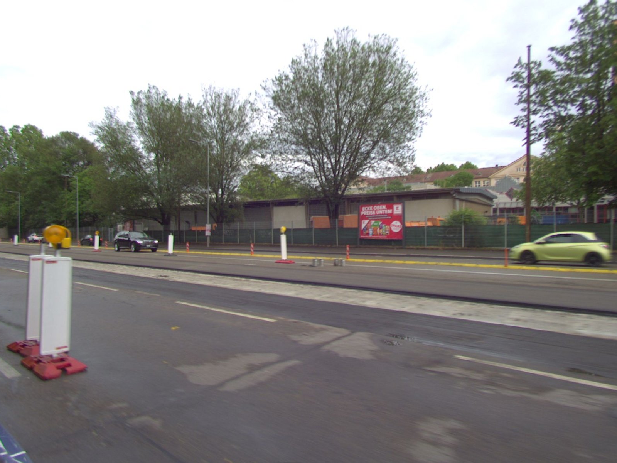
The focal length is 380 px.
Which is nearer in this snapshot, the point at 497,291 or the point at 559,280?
the point at 497,291

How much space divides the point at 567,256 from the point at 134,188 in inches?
1600

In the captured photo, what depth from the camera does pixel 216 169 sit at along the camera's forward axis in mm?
42155

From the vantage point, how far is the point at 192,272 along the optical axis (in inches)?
608

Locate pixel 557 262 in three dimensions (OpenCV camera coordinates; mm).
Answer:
(10564, 1258, 16873)

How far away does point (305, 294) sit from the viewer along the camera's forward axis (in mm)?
10098

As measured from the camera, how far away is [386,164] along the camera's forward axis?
3005cm

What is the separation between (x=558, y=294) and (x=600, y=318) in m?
1.87

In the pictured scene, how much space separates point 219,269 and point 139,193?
31.0 metres

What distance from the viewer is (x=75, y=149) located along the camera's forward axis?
75257 millimetres

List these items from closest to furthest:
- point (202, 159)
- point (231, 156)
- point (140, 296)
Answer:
point (140, 296), point (231, 156), point (202, 159)

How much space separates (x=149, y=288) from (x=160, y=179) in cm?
3366

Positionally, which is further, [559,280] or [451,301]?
[559,280]

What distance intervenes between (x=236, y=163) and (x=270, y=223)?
1473 centimetres

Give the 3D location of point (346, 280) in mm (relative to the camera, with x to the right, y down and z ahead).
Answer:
(1143, 1451, 11861)

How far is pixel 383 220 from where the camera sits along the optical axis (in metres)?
29.0

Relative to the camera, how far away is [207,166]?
45.0m

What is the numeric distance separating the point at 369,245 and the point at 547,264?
14163 mm

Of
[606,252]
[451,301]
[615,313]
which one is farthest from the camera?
[606,252]

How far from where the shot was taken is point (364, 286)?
34.8 feet

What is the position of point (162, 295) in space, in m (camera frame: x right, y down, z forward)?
(-3.97, 1.68, 10.30)

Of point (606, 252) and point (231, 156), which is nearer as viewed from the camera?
point (606, 252)

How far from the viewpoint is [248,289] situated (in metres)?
11.2
